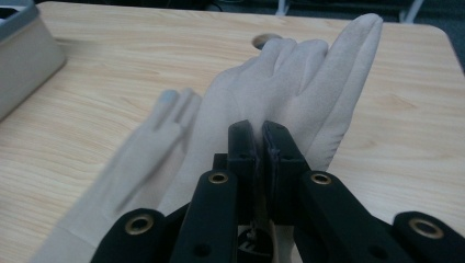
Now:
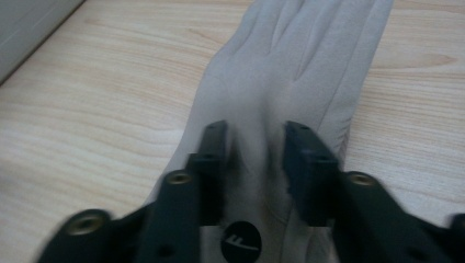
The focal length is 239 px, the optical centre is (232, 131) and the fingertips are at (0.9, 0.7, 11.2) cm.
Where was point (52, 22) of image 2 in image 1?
[30, 88]
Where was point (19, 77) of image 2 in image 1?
[2, 127]
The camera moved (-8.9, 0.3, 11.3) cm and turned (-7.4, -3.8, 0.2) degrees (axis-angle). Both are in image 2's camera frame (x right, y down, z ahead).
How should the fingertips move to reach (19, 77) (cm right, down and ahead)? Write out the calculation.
In image 1: (2, 127)
Lens distortion: small
Corrected for the turn = (2, 127) rotated by (7.4, 3.8, -0.2) degrees = (29, 98)
Disparity in y = 98 − 77 = 21 px
Pixels from centre = 98 − 131 = -33 px
Depth = (focal length × move down − pixels from centre × move ahead) / disparity = (239 × 0.3 − (-33) × 11.3) / 21 = (71.7 − (-372.9)) / 21 = 444.6 / 21 = 21.2 cm
Right of the camera ≈ -19.1 cm
Down from the camera ≈ -4.8 cm
From the fingertips = (right, down, depth) − fingertips = (-19.1, -4.8, 21.2) − (0.9, 0.7, 11.2) = (-20.0, -5.5, 10.0) cm
If I closed now, would that point be between the fingertips? no
